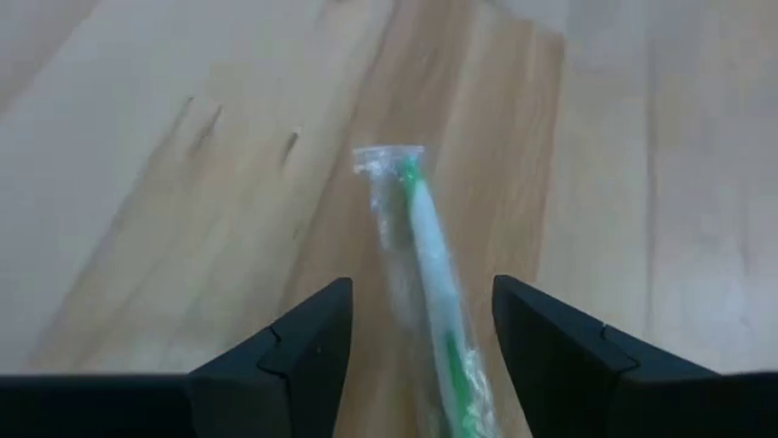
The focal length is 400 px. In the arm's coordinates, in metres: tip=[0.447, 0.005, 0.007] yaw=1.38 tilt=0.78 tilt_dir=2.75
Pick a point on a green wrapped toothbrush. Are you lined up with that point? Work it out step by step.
Green wrapped toothbrush: pixel (433, 263)
Where the gripper would land if it went straight down: (415, 302)
Offset right in the picture ~ 0.006 m
Offset up in the picture ~ 0.012 m
Picture right, in the arm's axes = (cos(yaw), sin(yaw)) = (cos(1.38), sin(1.38)) = (0.190, 0.982)
Picture up, in the arm's axes = (-sin(yaw), cos(yaw)) = (-0.982, 0.190)
Move = offset right * picture right + offset up * picture up = 0.006 * (0.190, 0.982) + 0.012 * (-0.982, 0.190) = (-0.011, 0.008) m
Target = tip + move = (0.447, 0.005) + (-0.011, 0.008) = (0.436, 0.013) m
Length of the move = sqrt((-0.011)**2 + 0.008**2) = 0.014 m
Lined up (within 0.02 m)? 0.014 < 0.02, so yes
